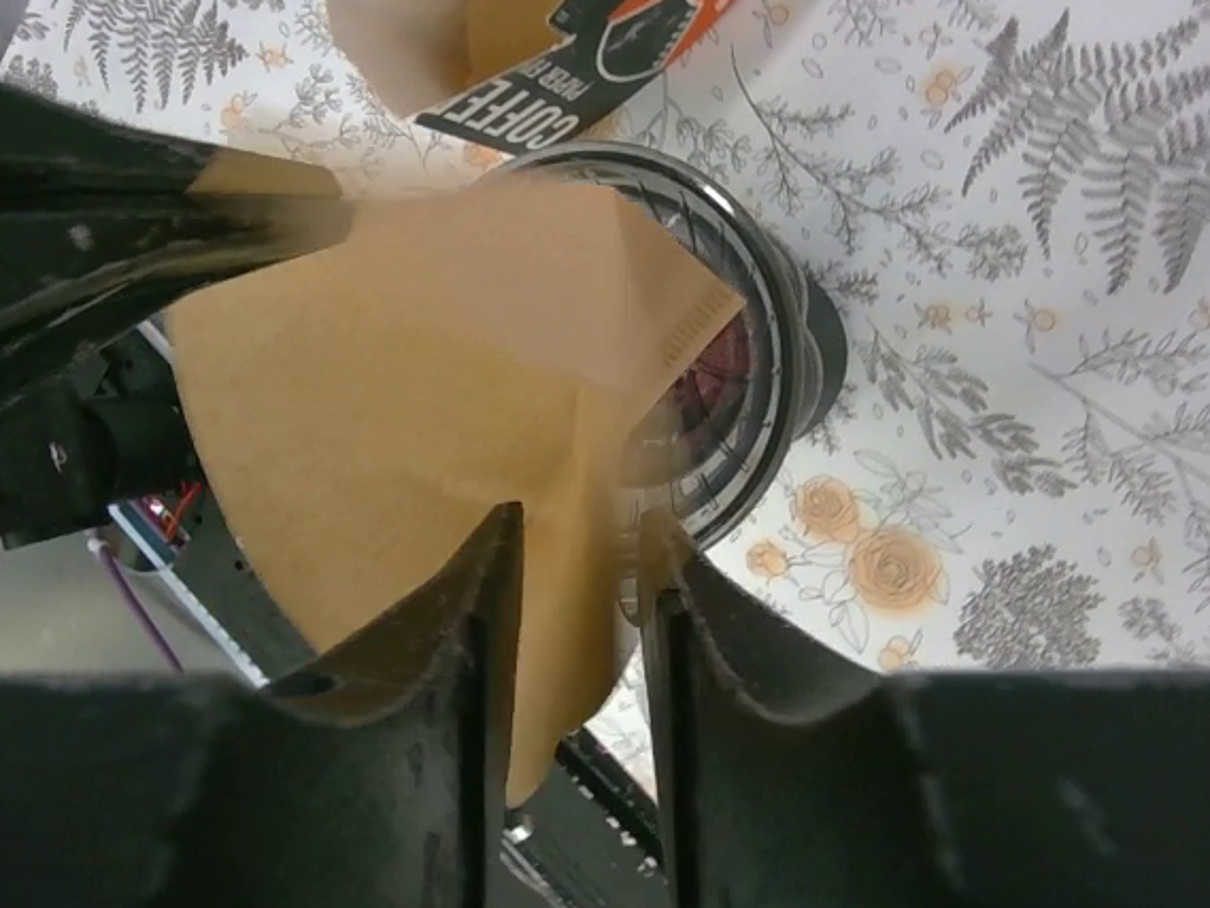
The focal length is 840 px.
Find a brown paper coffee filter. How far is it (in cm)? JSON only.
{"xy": [449, 364], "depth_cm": 16.3}
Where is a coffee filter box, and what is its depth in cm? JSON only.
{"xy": [500, 30], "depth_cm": 35.0}
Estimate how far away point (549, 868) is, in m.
0.465
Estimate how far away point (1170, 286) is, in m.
0.331
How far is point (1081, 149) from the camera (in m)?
0.336
